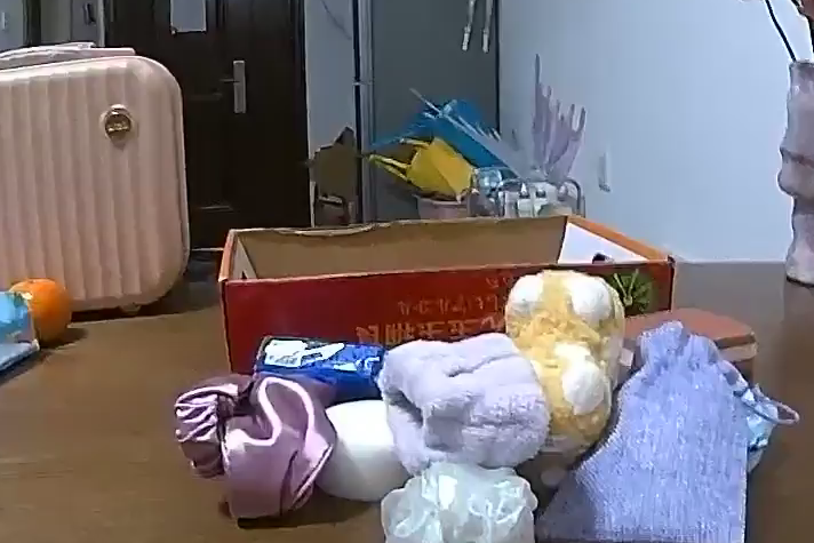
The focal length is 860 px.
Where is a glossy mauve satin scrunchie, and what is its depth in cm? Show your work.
Pixel: (264, 437)
Edges: (181, 447), (333, 447)
Size in pixels = 333 - 181 = 152 px
Physical size ≈ 7.1 cm
Distance = focal length · physical size / size in pixels = 860 · 7.1 / 152 = 40.2 cm
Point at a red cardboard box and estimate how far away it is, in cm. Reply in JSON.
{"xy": [378, 282], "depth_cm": 57.5}
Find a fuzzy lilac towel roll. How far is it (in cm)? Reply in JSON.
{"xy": [468, 400], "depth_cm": 33.7}
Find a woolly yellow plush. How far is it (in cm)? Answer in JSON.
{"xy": [564, 318], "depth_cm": 40.8}
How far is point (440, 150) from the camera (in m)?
2.909
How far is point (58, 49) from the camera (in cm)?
73.9
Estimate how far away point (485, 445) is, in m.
0.337
